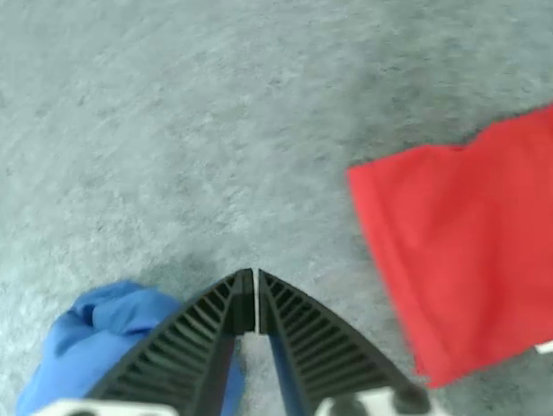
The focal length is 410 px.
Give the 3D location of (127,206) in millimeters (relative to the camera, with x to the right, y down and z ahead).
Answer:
(-114, -1, 312)

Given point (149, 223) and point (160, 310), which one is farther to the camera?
point (149, 223)

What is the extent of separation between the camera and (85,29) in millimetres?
332

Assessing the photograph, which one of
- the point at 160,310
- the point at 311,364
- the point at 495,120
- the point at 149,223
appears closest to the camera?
the point at 311,364

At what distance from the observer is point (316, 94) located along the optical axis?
29.5 centimetres

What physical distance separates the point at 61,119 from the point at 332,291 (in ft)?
0.825

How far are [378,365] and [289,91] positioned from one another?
0.244 m

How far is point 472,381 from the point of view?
0.263m

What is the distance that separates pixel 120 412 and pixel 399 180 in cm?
23.1

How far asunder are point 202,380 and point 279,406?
0.221 meters

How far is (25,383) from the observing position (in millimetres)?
314

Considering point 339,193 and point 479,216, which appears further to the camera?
point 339,193

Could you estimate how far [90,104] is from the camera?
1.065 feet

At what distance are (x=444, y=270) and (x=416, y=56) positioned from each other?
5.85 inches

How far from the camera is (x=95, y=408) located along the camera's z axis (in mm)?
72

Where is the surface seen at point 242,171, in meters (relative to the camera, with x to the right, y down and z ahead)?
(-0.025, -0.027, 0.299)

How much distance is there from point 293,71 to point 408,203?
0.127 meters

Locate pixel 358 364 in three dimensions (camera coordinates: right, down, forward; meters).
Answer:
(0.018, 0.034, 0.088)

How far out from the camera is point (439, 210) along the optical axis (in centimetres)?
26.1

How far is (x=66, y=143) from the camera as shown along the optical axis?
325 mm

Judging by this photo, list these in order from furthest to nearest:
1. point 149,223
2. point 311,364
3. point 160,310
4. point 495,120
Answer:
point 149,223, point 495,120, point 160,310, point 311,364

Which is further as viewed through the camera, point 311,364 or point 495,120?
point 495,120

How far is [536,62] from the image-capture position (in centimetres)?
27.2
